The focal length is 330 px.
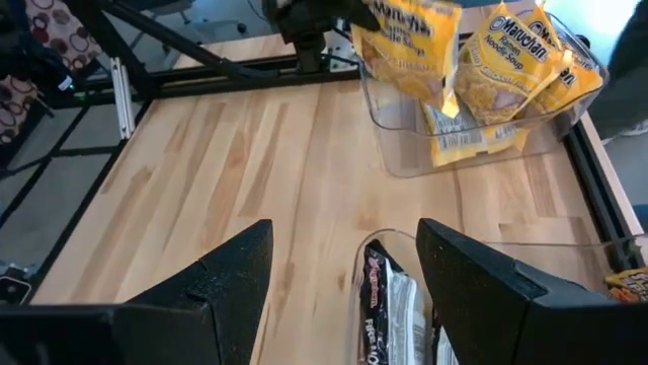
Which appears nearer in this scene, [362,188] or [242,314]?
[242,314]

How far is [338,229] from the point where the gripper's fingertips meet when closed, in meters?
0.33

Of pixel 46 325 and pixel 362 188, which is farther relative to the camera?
pixel 362 188

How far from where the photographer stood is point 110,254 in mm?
490

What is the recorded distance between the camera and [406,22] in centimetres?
30.3

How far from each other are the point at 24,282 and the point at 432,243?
599 millimetres

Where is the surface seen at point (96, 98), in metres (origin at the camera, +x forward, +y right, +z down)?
(0.749, -0.510, -0.188)

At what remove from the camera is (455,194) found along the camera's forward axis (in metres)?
0.42

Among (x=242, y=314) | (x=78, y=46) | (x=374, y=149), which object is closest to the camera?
(x=242, y=314)

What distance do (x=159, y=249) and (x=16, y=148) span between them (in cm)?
265.7

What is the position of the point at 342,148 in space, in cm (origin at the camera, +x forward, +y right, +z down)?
(51.5, 3.6, -5.0)

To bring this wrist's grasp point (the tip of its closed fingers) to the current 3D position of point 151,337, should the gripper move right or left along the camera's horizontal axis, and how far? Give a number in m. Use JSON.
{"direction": "left", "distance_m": 0.032}

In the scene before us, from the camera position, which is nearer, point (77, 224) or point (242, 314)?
point (242, 314)

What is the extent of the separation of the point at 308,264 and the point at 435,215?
171 mm

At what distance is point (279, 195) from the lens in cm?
48.8

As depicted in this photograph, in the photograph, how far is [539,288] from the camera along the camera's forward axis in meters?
0.06

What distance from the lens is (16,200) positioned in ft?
6.67

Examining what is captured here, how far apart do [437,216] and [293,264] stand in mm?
191

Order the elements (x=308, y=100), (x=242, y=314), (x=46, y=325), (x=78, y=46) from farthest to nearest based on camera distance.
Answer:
(x=78, y=46) → (x=308, y=100) → (x=242, y=314) → (x=46, y=325)

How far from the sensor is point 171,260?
18.15 inches

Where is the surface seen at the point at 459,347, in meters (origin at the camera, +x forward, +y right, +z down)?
(0.083, 0.035, 0.042)

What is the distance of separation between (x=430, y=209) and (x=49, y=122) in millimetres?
3109

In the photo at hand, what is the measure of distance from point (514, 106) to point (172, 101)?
636 millimetres

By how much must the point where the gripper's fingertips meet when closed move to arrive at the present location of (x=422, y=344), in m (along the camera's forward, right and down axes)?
(0.181, 0.081, 0.126)

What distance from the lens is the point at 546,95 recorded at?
15.14 inches

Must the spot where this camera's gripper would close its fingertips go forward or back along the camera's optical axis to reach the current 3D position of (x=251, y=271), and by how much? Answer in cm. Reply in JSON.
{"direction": "back", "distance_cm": 2.7}

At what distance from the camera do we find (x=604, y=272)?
1.092 feet
